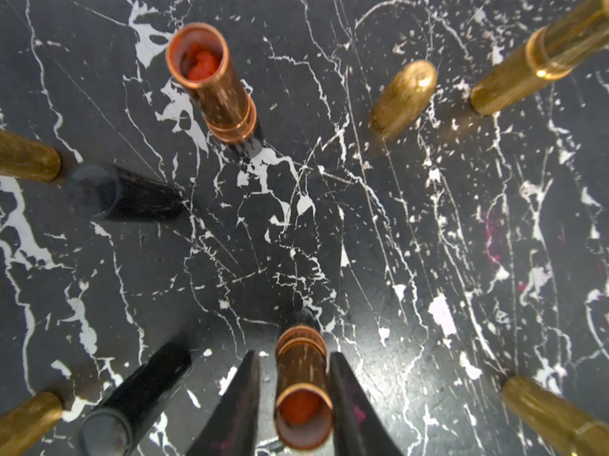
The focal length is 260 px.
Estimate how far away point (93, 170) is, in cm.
8.7
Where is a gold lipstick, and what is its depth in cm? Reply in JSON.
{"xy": [563, 43], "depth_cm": 8.9}
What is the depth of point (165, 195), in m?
0.117
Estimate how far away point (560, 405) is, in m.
0.107
